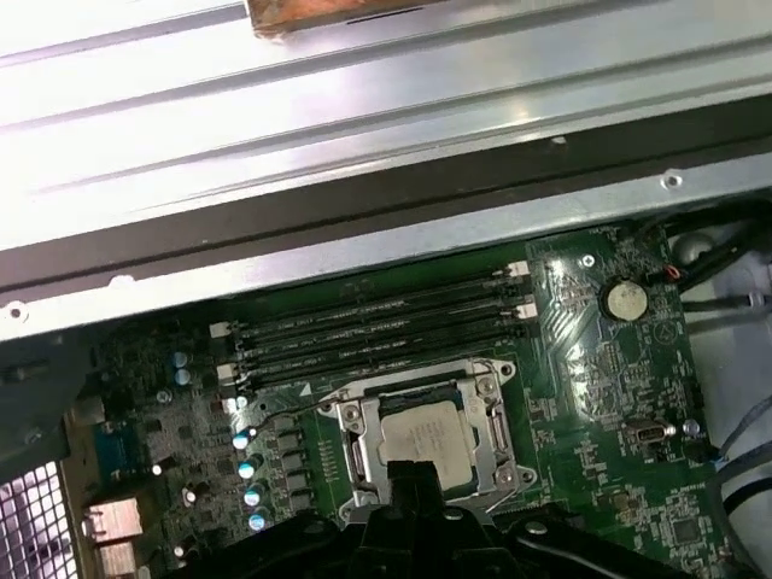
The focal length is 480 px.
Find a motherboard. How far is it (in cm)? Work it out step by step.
Position in the image: (526, 367)
Opposite edges: (102, 479), (699, 396)
Span in pixels = sqrt((699 - 102)^2 + (479 - 396)^2) = 603 px
True span: about 30.2 cm
Depth = focal length * true span / span in pixels = 480 * 30.2 / 603 = 24.0 cm
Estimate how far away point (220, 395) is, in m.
0.246
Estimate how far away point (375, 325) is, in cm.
24.4
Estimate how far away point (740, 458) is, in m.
0.211
